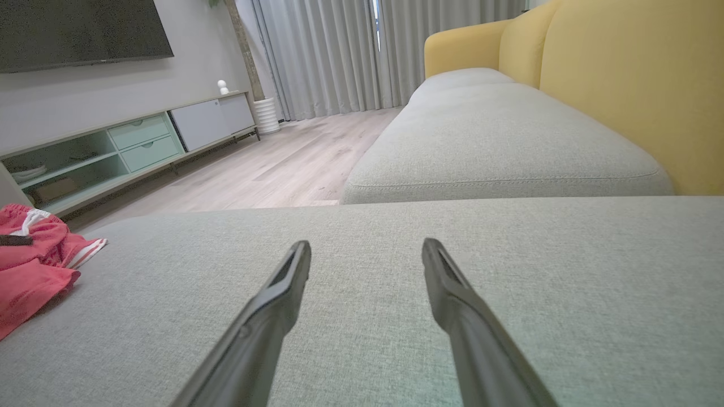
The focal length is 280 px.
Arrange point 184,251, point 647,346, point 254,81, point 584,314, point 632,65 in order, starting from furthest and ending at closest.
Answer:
point 254,81, point 632,65, point 184,251, point 584,314, point 647,346

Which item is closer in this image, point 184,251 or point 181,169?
point 184,251

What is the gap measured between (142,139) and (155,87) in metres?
0.703

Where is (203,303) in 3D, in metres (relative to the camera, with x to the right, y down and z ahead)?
(-0.128, 0.062, 0.224)

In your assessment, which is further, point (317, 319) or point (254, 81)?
point (254, 81)

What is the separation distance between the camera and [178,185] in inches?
77.84

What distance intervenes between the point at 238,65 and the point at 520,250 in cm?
359.8

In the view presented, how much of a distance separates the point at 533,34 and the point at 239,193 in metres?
1.664

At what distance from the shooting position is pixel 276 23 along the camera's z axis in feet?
10.518

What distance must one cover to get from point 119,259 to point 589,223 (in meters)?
0.504

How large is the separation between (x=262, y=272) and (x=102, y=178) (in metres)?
2.267

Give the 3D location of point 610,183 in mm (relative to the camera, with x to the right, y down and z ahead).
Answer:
(371, -64, 408)

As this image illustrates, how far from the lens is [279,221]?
35.2cm

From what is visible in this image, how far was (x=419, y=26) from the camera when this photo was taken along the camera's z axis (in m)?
2.876

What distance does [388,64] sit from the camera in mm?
3134

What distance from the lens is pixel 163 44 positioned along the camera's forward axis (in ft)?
7.038

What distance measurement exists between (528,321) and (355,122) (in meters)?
2.933

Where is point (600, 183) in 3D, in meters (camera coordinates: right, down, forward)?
(0.358, -0.065, 0.410)

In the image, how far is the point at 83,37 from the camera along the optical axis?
1650 millimetres

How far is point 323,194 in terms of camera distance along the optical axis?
137.8 centimetres

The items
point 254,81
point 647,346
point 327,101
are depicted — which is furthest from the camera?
point 327,101

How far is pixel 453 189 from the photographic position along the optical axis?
0.475m

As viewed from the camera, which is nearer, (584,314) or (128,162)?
(584,314)
